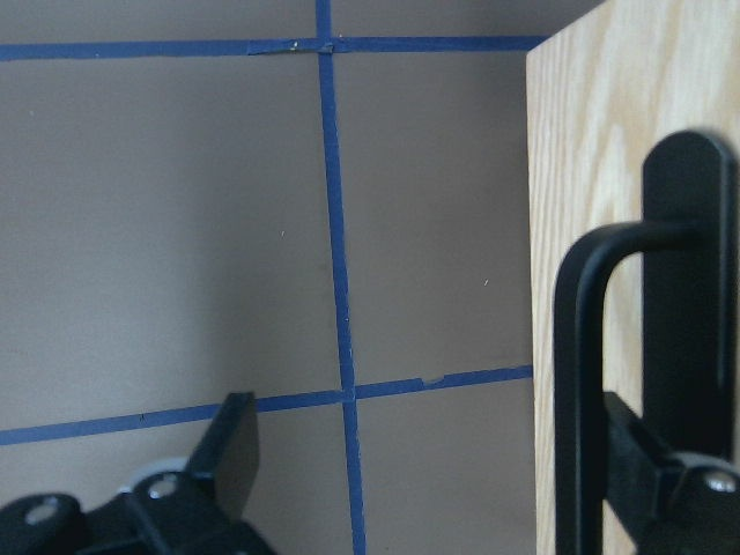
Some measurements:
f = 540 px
<question>In the camera on the hand, the bar at column 577, row 392 is how much up or down from the gripper center line in centimetres?</question>
<answer>up: 1.4</answer>
<question>Is the bar at column 577, row 392 sitting left or right of the fingertips?</question>
<answer>right</answer>
